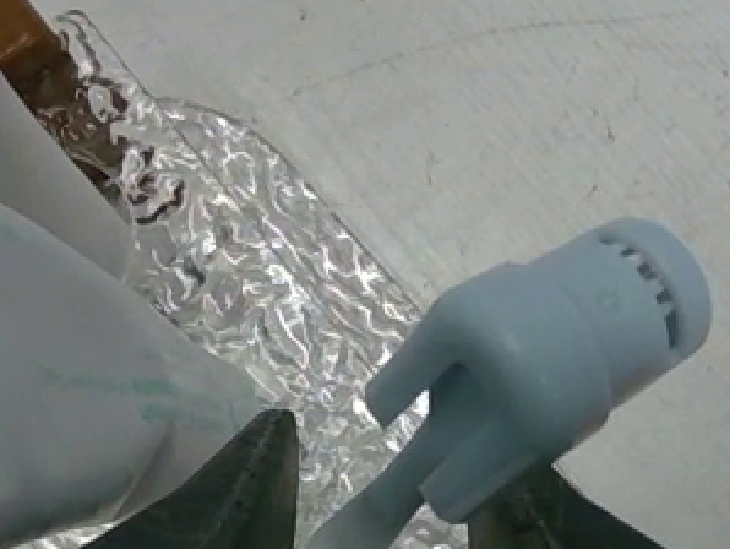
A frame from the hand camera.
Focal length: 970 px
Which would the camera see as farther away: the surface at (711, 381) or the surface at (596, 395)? the surface at (711, 381)
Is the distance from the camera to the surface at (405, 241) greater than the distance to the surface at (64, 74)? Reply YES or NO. YES
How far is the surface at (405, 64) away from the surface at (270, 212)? 6.0 centimeters
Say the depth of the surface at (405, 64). 28.8 centimeters
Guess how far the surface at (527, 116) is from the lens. 28.1 centimeters
